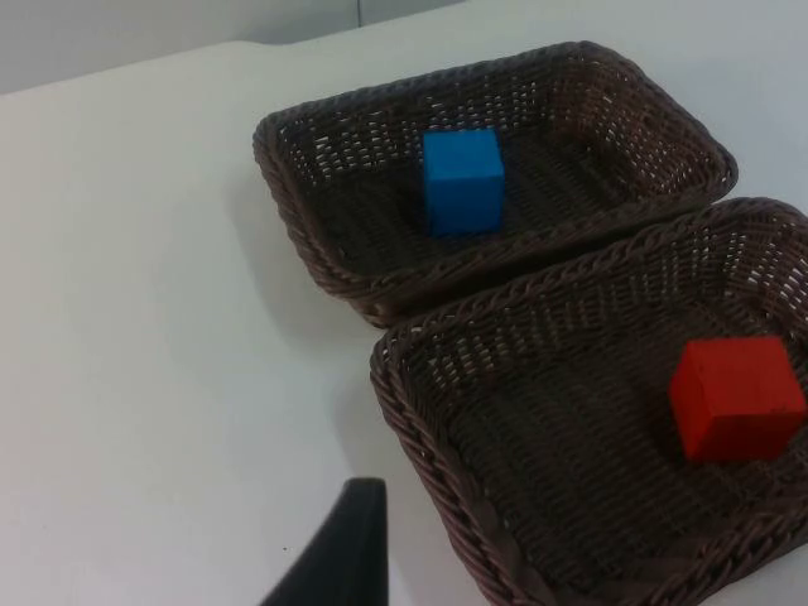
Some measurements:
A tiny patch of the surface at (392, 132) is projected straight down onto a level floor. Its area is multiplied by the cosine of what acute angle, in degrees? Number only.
73

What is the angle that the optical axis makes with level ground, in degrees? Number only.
48

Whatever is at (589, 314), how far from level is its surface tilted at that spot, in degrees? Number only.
74

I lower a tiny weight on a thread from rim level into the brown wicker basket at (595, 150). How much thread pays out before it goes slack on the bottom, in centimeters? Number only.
5.5

